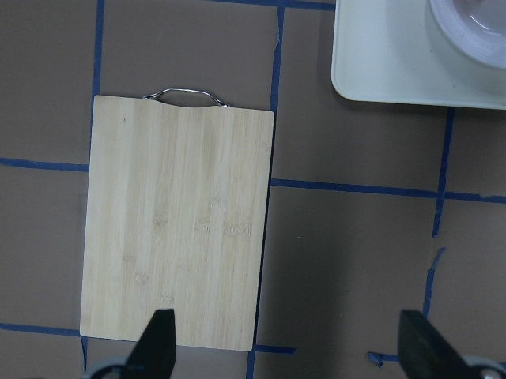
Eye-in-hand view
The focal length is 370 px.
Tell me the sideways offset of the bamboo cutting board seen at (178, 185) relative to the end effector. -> left by 4.7 in
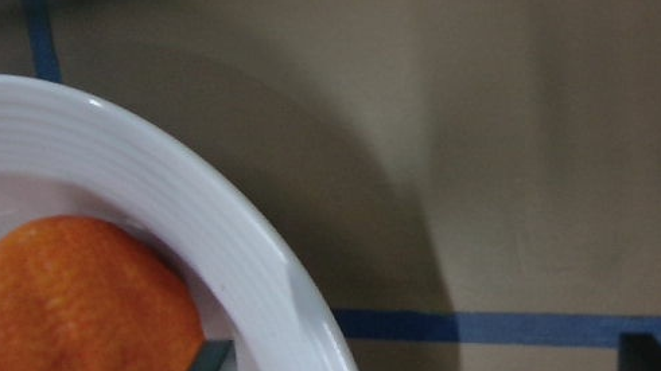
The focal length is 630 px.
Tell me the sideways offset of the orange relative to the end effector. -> left by 3.5 in
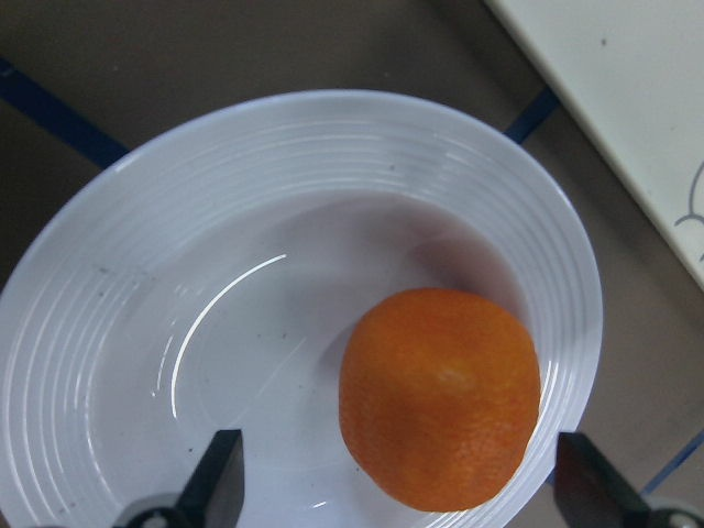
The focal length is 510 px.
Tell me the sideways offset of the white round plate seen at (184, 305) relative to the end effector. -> left by 2.7 in
